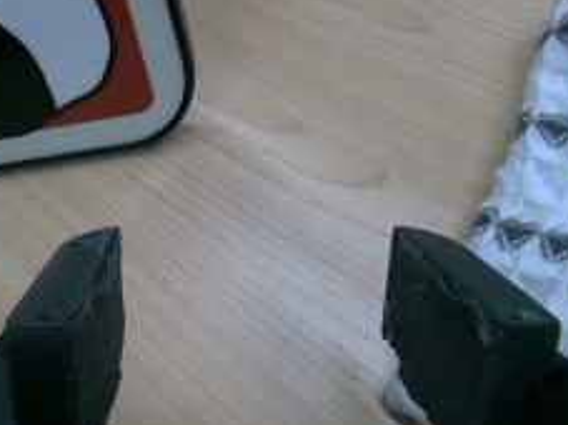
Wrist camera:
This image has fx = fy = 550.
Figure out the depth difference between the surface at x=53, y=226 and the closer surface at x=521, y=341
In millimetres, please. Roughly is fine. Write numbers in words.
one hundred six millimetres
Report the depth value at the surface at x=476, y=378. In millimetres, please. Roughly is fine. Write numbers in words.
seventy-one millimetres
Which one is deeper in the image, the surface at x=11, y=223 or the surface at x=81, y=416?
the surface at x=11, y=223
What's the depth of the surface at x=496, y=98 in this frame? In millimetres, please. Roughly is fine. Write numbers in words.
one hundred eighty-five millimetres
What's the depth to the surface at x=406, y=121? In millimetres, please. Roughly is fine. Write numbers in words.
one hundred eighty-three millimetres
